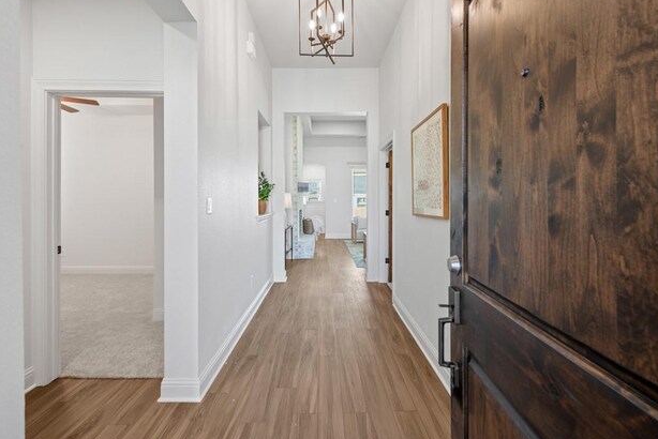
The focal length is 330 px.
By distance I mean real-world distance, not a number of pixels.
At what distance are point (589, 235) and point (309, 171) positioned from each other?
10439mm

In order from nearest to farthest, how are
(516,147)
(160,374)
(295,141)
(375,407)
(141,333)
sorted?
1. (516,147)
2. (375,407)
3. (160,374)
4. (141,333)
5. (295,141)

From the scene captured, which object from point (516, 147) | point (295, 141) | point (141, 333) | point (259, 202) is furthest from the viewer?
point (295, 141)

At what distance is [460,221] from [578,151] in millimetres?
469

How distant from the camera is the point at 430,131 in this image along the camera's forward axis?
2.48 meters

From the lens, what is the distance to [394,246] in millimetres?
3869

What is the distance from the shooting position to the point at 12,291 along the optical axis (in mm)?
641

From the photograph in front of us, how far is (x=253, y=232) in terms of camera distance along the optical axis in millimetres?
3635

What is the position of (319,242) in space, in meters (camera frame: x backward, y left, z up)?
(-9.78, 0.27, -0.68)

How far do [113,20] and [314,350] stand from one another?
287 cm

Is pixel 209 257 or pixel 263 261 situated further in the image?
pixel 263 261

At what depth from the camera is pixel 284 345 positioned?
2.79 metres

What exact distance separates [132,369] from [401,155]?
120 inches

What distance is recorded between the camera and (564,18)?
56 centimetres

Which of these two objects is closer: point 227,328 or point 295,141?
point 227,328

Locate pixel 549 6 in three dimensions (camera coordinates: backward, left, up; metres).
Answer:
(-0.59, -0.39, 0.38)

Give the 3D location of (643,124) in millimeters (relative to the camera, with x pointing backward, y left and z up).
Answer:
(-432, -403, 122)

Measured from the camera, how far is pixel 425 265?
2.65 metres

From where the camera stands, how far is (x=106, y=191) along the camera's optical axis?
5.77 meters

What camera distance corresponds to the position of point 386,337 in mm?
2963

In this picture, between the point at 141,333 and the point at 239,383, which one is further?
the point at 141,333

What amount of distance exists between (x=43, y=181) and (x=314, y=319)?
2472 millimetres

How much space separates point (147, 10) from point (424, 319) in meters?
3.11
